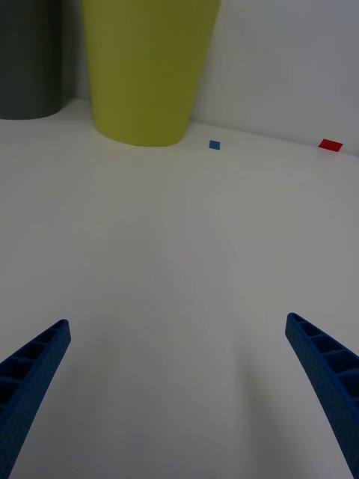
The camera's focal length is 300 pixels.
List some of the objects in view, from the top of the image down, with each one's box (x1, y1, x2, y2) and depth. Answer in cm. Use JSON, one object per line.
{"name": "dark gray cup", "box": [0, 0, 62, 119], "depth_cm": 43.5}
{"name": "yellow-green cup", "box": [82, 0, 221, 147], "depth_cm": 37.4}

